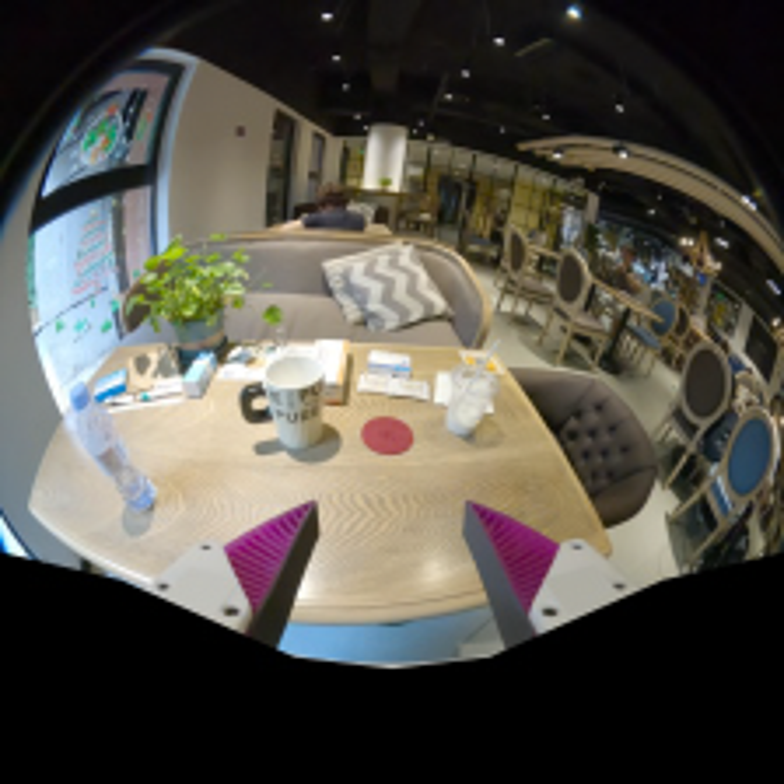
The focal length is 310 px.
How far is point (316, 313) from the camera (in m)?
1.35
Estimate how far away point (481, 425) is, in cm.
57.6
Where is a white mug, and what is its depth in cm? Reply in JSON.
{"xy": [302, 397], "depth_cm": 40.4}
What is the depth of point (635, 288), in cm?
225.1
